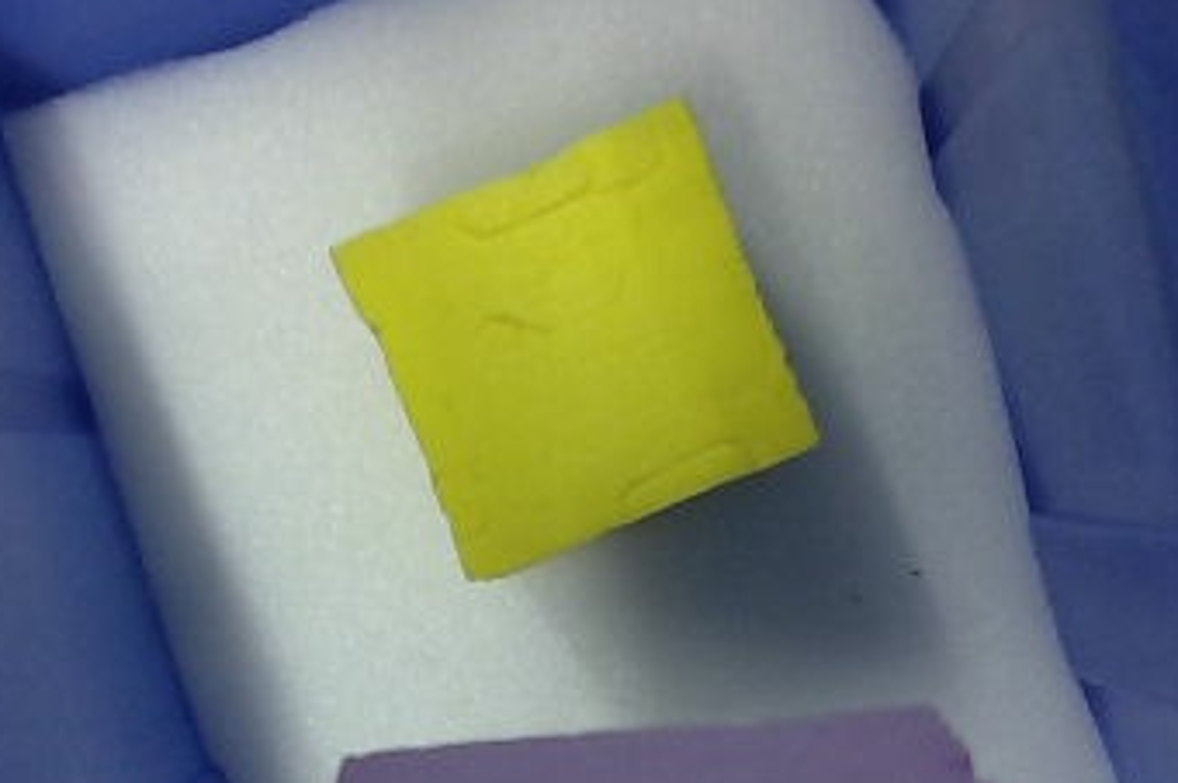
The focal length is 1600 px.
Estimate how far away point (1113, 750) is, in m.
0.31
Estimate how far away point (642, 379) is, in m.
0.25
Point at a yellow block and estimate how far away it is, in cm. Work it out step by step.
Position in the image: (566, 313)
Edges: (411, 414), (749, 271)
Apparent size = sqrt((749 - 411)^2 + (414 - 271)^2) = 367 px
Actual size: about 5.8 cm
Depth = focal length * actual size / apparent size = 1600 * 5.8 / 367 = 25.3 cm
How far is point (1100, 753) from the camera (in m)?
0.32
